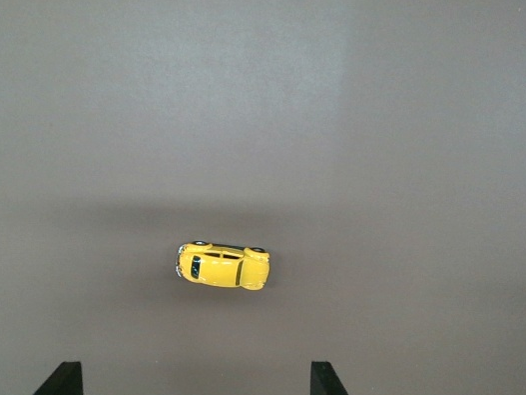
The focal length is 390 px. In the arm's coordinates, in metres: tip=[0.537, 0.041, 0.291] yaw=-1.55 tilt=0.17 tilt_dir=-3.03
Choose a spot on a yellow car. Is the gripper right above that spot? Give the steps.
Yellow car: at (216, 265)
Going straight down, the gripper lands at: (209, 211)
Error right in the image ≈ 0.006 m
Error up in the image ≈ -0.053 m
Image right, in the arm's axes = (cos(yaw), sin(yaw)) = (cos(-1.55), sin(-1.55)) = (0.021, -1.000)
Image up, in the arm's axes = (-sin(yaw), cos(yaw)) = (1.000, 0.021)
Move = error right × image right + error up × image up = 0.006 × (0.021, -1.000) + (-0.053) × (1.000, 0.021) = (-0.053, -0.007) m
Target = tip + move = (0.537, 0.041) + (-0.053, -0.007) = (0.484, 0.034) m
Distance to move = √((-0.053)² + (-0.007)²) = 0.053 m
Lined up (within 0.02 m)? 0.053 ≥ 0.02, so no
